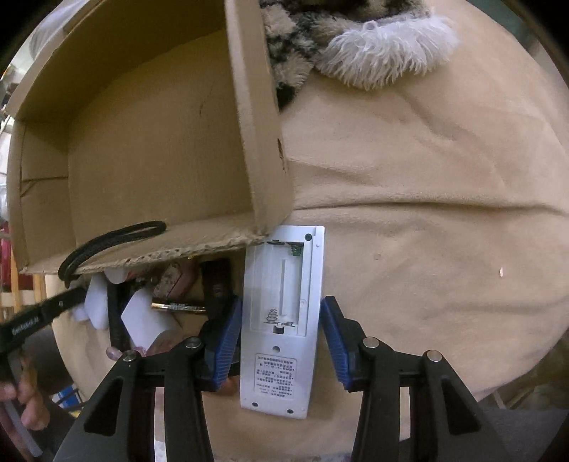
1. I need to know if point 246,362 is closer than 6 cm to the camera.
no
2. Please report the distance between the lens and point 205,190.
roughly 15.1 cm
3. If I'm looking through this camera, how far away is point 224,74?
roughly 12.9 cm
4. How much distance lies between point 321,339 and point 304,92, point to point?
roughly 19.4 cm
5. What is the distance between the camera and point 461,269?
roughly 12.4 cm
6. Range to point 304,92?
roughly 15.2 cm
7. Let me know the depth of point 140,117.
roughly 14.4 cm
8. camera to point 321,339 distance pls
roughly 13.6 cm
